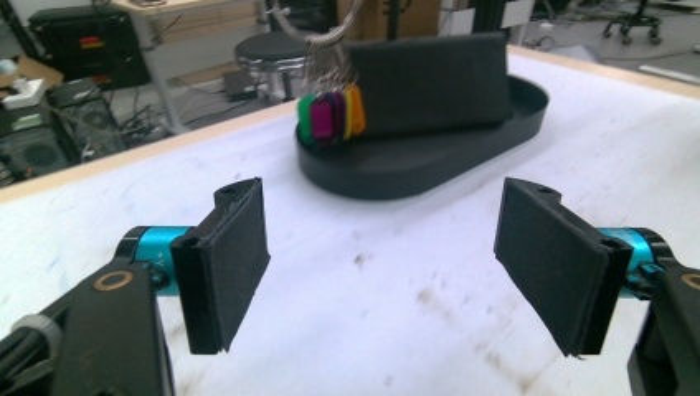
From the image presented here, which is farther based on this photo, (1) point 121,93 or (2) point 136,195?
(1) point 121,93

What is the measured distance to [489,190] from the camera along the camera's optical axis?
305mm

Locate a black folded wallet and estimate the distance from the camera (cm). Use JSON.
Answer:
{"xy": [425, 78], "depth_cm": 37.2}

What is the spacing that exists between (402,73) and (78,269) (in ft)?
1.067

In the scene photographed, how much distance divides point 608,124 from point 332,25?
2.619 meters

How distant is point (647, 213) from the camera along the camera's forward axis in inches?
10.89

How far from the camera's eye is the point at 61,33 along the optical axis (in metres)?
2.016

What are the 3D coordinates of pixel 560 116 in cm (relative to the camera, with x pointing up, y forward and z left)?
(9.5, 41.5, -24.5)

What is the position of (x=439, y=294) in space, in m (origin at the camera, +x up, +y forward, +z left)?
(-0.060, 0.223, -0.056)

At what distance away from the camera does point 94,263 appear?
25.4 centimetres

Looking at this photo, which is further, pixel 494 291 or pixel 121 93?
pixel 121 93

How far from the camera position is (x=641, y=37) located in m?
2.755

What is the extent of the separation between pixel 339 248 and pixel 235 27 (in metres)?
1.787

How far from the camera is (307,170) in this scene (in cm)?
31.6

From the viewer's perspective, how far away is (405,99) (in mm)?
372

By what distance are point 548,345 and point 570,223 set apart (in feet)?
0.487

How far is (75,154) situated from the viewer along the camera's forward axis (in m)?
1.352

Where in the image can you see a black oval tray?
[515, 119]

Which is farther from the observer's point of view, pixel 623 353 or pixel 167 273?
pixel 623 353
